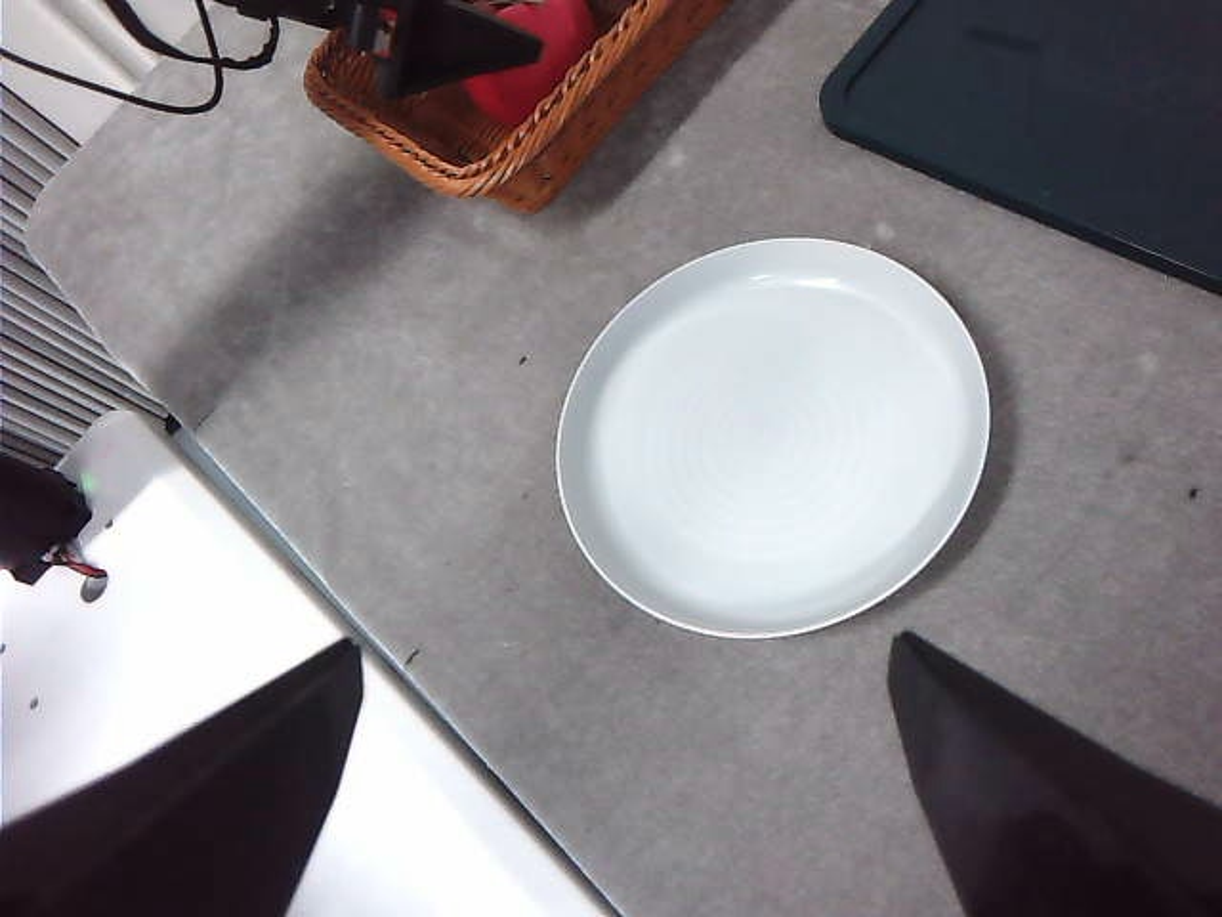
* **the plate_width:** 187 millimeters
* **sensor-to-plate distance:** 379 millimeters
